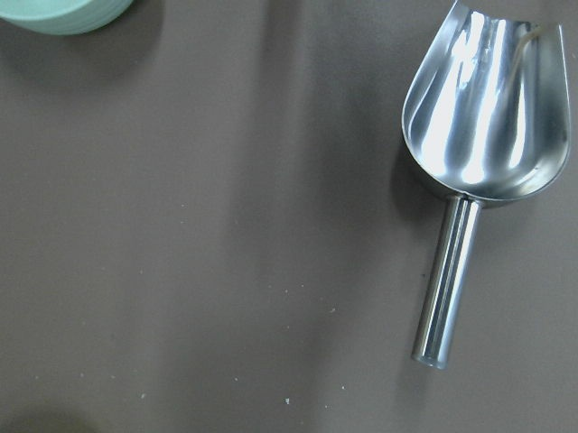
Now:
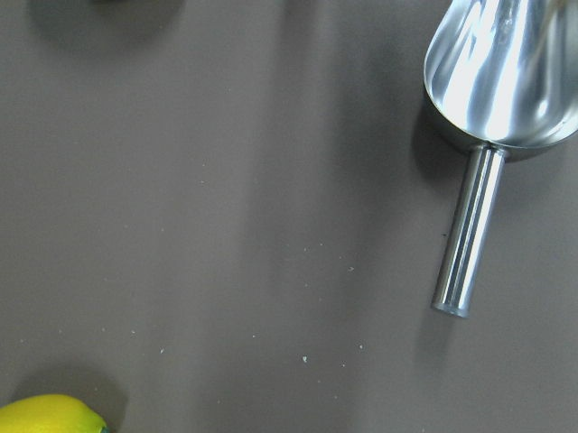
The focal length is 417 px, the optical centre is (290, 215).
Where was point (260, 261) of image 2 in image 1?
[242, 303]
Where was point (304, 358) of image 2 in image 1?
[287, 400]
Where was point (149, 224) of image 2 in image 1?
[128, 266]
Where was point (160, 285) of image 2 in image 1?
[140, 329]
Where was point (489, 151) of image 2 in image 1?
[466, 201]
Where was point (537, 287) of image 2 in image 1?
[512, 326]
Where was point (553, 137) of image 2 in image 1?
[526, 184]
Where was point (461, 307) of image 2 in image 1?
[439, 360]
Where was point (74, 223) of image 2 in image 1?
[50, 265]
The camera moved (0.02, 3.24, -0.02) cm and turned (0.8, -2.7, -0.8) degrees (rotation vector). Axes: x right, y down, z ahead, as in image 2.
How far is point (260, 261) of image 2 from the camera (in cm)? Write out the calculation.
Same point in image 1: (242, 303)
Lens distortion: small
Corrected for the turn = (242, 303) rotated by (-0.8, 2.7, 0.8) degrees = (260, 308)
Disparity in y = 308 - 261 = 47 px
Pixels from centre = 308 - 215 = 93 px
Depth = (focal length * move down - pixels from centre * move ahead) / disparity = (417 * 3.24 - 93 * (-0.02)) / 47 = (1351.08 - (-1.86)) / 47 = 1352.94 / 47 = 28.8 cm
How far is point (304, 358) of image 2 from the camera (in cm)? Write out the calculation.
Same point in image 1: (287, 400)
Lens distortion: small
Corrected for the turn = (287, 400) rotated by (-0.8, 2.7, 0.8) degrees = (304, 407)
Disparity in y = 407 - 358 = 49 px
Pixels from centre = 407 - 215 = 192 px
Depth = (focal length * move down - pixels from centre * move ahead) / disparity = (417 * 3.24 - 192 * (-0.02)) / 49 = (1351.08 - (-3.84)) / 49 = 1354.92 / 49 = 27.7 cm
